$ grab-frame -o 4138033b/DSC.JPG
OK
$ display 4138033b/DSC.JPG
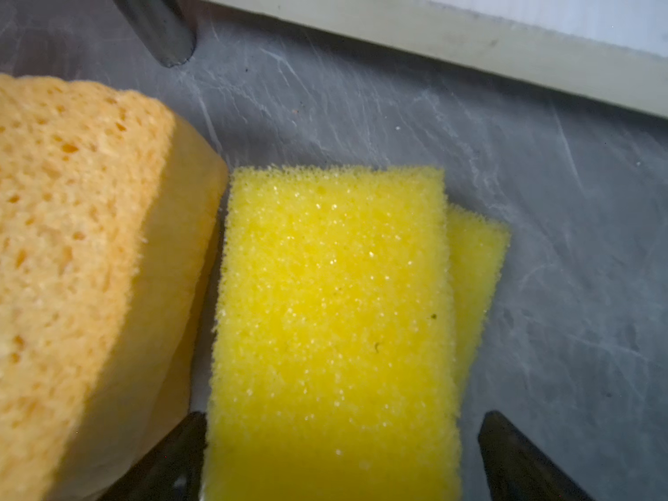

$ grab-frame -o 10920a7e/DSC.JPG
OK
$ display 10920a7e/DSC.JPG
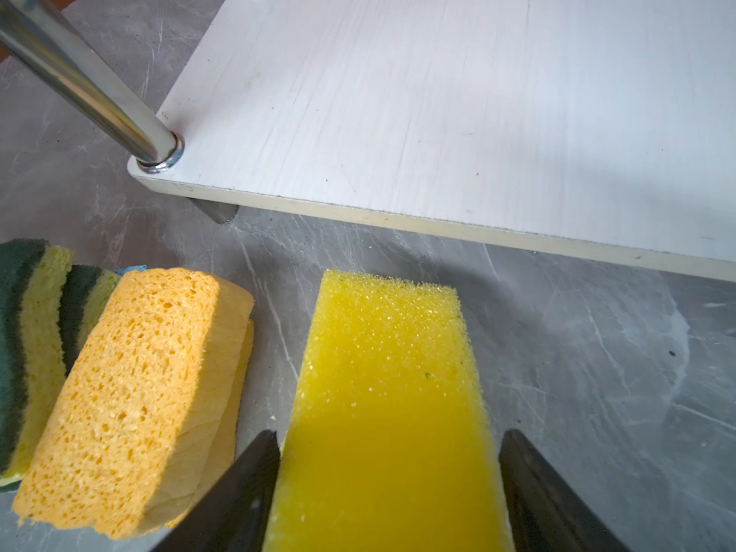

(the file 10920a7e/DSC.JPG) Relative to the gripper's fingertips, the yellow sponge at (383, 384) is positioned 0 inches left, 0 inches up and 1 inch forward.
